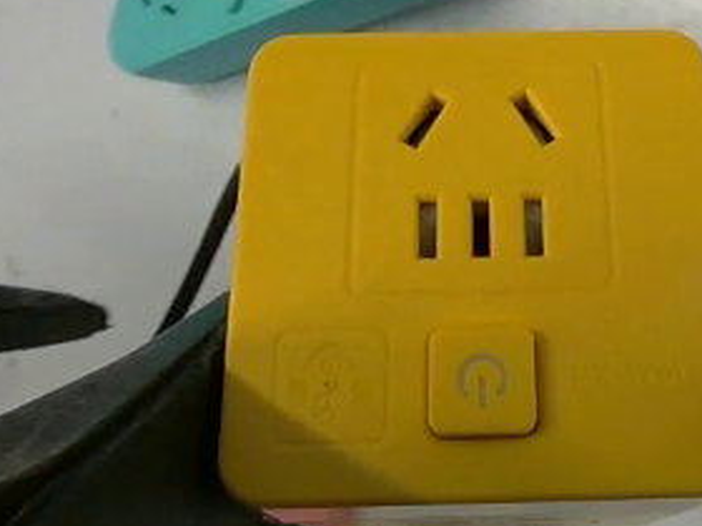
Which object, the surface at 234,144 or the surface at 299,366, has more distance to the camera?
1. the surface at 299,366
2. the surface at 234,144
2
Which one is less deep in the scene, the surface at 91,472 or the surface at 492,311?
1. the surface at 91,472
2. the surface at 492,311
1
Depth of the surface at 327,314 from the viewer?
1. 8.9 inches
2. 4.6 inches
2
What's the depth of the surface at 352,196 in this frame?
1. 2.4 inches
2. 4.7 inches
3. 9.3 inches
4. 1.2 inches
2
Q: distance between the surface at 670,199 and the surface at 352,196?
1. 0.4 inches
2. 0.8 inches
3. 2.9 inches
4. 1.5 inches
4
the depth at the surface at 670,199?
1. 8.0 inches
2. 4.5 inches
2
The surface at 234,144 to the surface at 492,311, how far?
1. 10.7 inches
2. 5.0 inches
1
